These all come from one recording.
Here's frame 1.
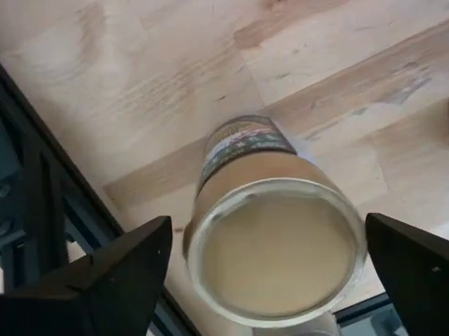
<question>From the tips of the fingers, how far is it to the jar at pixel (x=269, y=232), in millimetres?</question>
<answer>14</answer>
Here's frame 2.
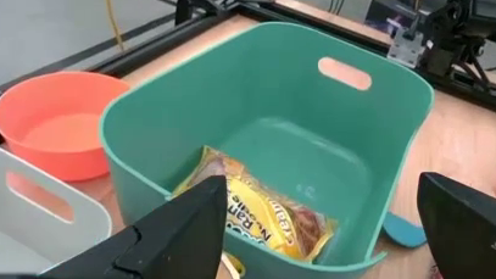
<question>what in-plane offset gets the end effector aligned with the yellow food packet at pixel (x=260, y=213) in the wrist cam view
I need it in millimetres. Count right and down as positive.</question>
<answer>-26, 102</answer>
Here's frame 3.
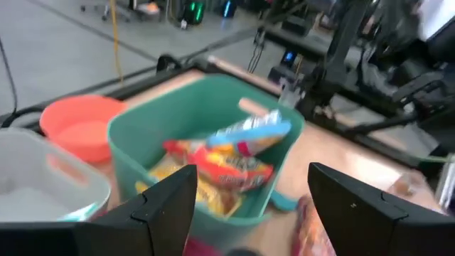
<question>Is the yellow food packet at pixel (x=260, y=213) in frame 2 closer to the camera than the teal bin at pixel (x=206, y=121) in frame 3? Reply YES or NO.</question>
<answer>YES</answer>
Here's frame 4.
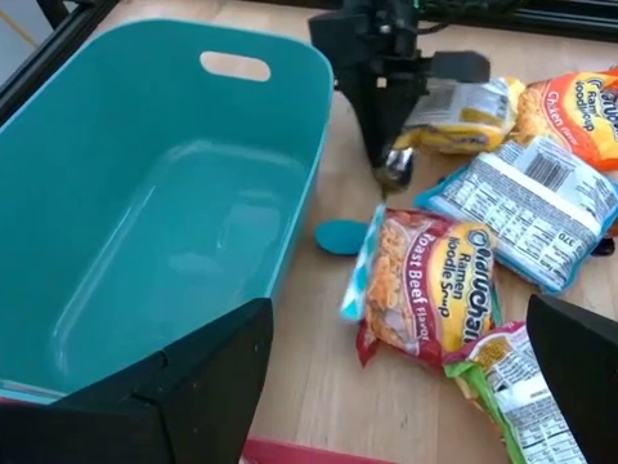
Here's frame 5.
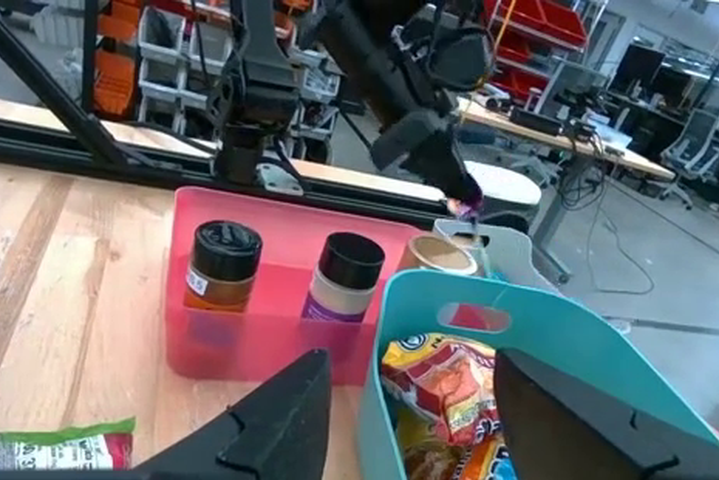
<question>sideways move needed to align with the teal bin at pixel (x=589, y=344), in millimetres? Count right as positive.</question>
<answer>156</answer>
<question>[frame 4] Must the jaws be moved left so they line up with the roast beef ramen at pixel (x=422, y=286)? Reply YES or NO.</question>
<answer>NO</answer>
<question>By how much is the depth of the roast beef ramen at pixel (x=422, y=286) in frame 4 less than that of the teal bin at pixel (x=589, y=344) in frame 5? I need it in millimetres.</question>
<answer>75</answer>
